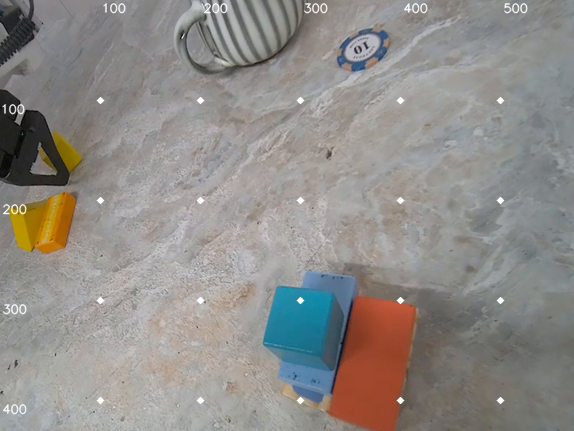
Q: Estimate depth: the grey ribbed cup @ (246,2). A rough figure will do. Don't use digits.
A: Thirty-two centimetres.
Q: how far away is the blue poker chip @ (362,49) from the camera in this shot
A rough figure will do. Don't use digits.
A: Thirty-three centimetres.
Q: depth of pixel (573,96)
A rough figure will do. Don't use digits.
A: Twenty-six centimetres.
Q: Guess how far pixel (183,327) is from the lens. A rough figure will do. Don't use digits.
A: Twenty-five centimetres.
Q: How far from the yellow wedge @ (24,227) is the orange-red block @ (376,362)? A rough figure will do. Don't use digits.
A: Thirty-seven centimetres.
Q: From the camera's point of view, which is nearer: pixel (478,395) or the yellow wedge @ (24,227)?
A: Pixel (478,395).
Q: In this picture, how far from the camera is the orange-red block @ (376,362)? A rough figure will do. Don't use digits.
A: Eighteen centimetres.
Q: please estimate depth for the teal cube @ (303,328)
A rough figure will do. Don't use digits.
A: Seventeen centimetres.
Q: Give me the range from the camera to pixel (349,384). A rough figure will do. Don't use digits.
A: Eighteen centimetres.
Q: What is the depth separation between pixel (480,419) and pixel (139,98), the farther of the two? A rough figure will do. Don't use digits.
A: Twenty-five centimetres.
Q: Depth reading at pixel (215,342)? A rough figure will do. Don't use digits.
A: Twenty-four centimetres.
